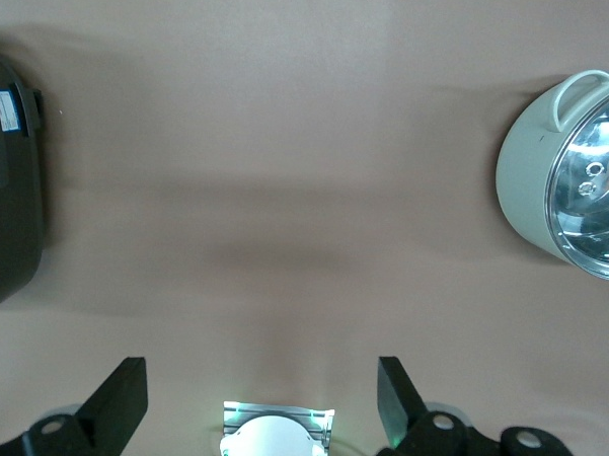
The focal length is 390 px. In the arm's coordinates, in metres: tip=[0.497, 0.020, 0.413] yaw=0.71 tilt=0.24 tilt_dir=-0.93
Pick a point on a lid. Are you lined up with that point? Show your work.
Lid: pixel (579, 182)
Where the gripper would land: (284, 166)
Error right in the picture: about 0.333 m
Error up in the picture: about -0.001 m
Picture right, in the arm's axes = (cos(yaw), sin(yaw)) = (cos(0.71), sin(0.71)) = (0.758, 0.652)
Picture up, in the arm's axes = (-sin(yaw), cos(yaw)) = (-0.652, 0.758)
Move = error right * picture right + error up * picture up = 0.333 * (0.758, 0.652) + (-0.001) * (-0.652, 0.758) = (0.253, 0.216) m
Goal = tip + move = (0.497, 0.020) + (0.253, 0.216) = (0.750, 0.236) m
Length of the move = sqrt(0.253^2 + 0.216^2) = 0.333 m
Lined up (within 0.02 m)? 0.333 >= 0.02, so no
